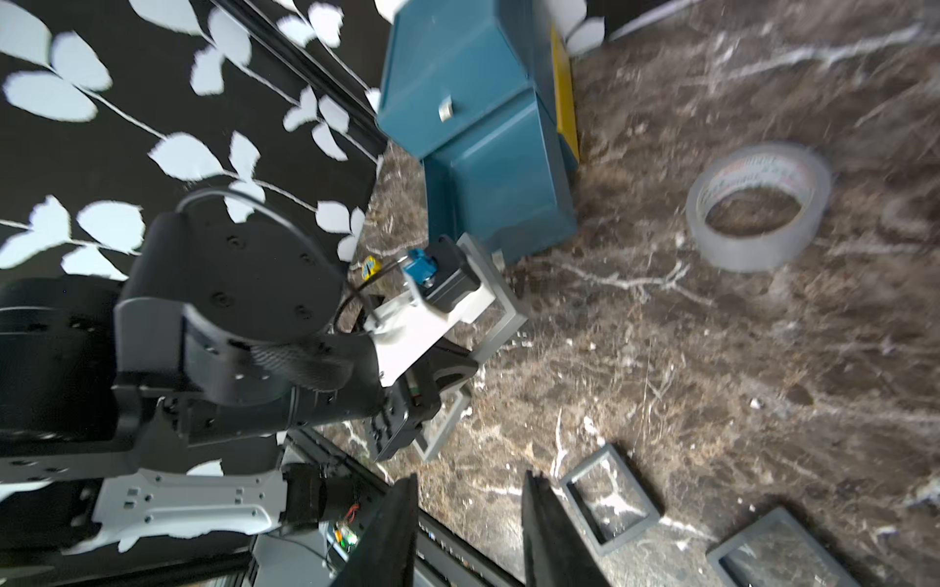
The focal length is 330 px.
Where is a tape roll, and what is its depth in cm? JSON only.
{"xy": [778, 166], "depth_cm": 29.8}
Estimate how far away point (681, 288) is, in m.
0.35
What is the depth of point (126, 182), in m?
0.57
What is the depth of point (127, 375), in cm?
12.7
